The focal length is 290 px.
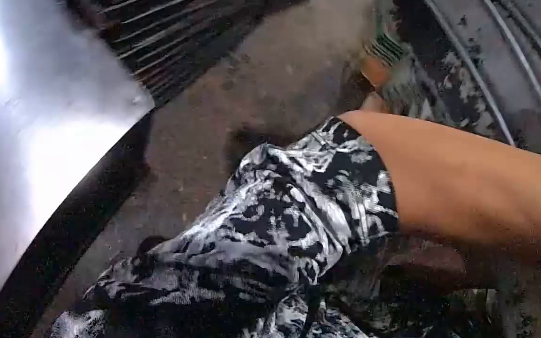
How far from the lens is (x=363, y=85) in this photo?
6.986 feet

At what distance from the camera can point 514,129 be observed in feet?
0.520

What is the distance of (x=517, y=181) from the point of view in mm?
91

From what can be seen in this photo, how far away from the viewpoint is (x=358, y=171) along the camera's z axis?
14.2cm

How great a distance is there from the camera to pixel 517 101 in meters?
0.155

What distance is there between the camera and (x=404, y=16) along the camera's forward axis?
0.905 feet

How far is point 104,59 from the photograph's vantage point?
557mm

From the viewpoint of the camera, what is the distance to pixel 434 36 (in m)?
0.234

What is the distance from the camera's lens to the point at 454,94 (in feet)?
0.716
